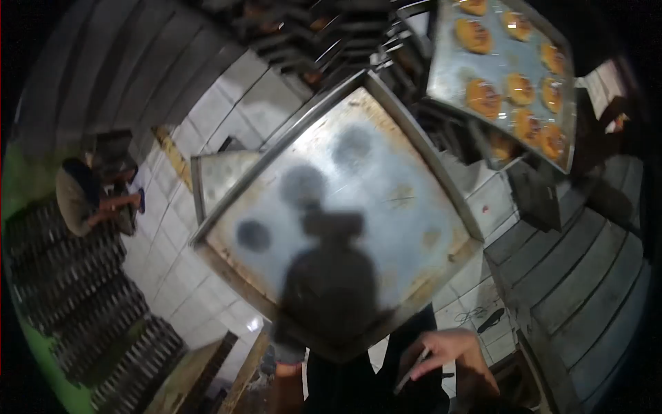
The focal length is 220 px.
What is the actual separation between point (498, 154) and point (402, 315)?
1.467 feet

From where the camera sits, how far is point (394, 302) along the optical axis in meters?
0.458

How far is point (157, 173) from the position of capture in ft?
3.889

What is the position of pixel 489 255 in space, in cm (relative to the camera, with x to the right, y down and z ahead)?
(89.0, 25.3, 94.7)

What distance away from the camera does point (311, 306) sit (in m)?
0.415

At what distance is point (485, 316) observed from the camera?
1176mm

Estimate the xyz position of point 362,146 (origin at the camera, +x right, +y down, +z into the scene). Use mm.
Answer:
(59, -119, 384)

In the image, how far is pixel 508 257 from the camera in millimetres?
801

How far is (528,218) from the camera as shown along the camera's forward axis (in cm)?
98.8

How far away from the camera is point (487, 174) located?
886 mm

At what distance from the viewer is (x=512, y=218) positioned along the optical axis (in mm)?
920

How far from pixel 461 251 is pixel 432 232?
0.310ft

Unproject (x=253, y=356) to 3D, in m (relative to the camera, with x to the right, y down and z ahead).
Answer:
(-0.361, 0.688, 0.788)

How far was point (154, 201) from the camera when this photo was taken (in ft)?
4.135
